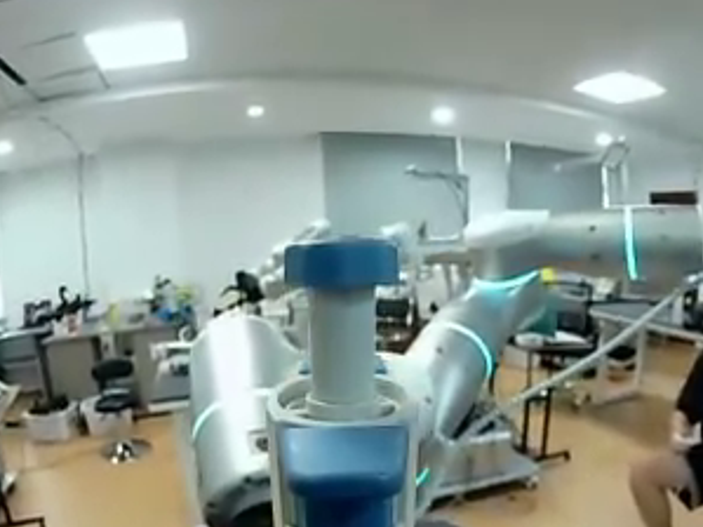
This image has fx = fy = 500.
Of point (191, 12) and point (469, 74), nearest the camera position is point (191, 12).
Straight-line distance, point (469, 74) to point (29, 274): 4.8 meters.
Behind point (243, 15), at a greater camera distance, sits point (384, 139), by 3.1 meters.
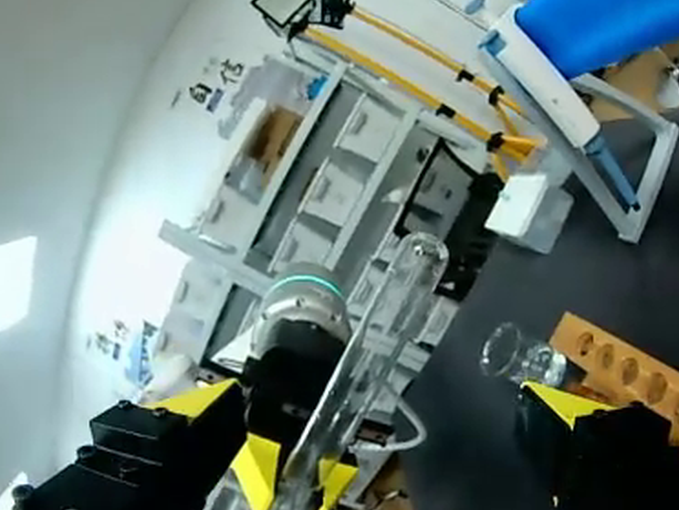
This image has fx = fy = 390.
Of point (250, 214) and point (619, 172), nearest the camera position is point (619, 172).
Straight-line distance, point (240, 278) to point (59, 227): 1.4 meters.
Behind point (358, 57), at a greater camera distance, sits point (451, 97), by 0.6 meters.
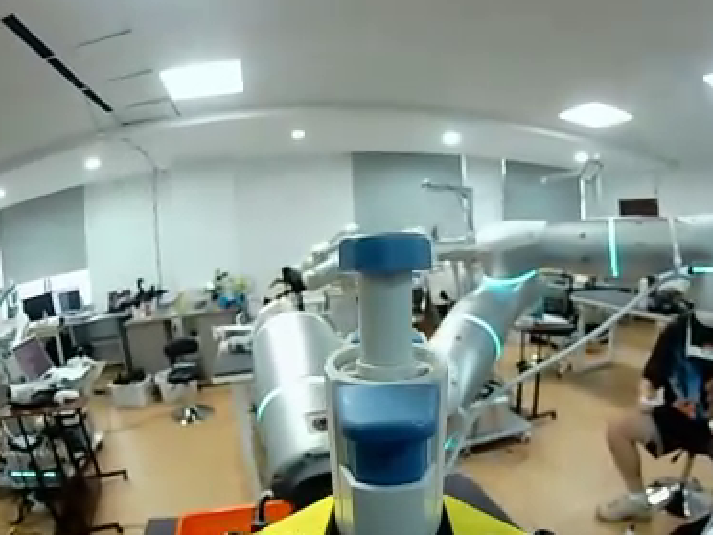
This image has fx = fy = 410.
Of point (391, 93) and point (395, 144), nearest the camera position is point (391, 93).
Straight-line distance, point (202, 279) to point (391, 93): 3.2 meters.
